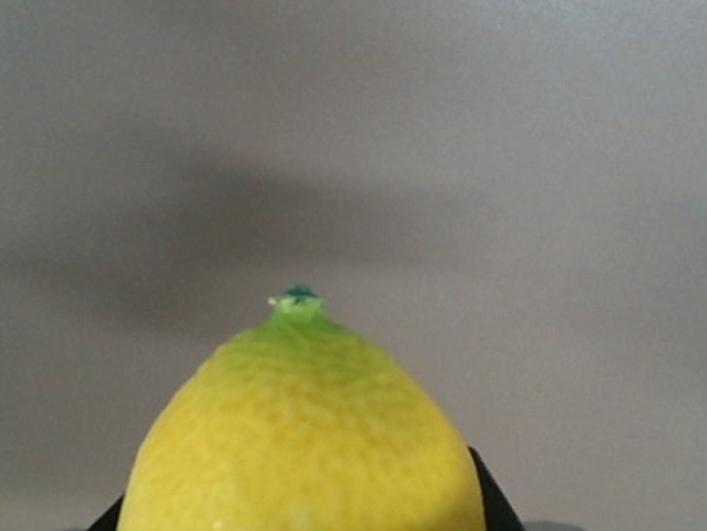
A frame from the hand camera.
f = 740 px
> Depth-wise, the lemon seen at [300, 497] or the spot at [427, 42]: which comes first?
The lemon seen at [300, 497]
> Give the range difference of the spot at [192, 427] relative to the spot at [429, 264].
-0.18 m
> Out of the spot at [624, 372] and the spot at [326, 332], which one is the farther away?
The spot at [624, 372]
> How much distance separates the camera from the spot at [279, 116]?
0.27 m
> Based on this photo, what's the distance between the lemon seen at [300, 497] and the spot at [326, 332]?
0.03 m
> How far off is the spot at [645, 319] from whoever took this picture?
0.30 m
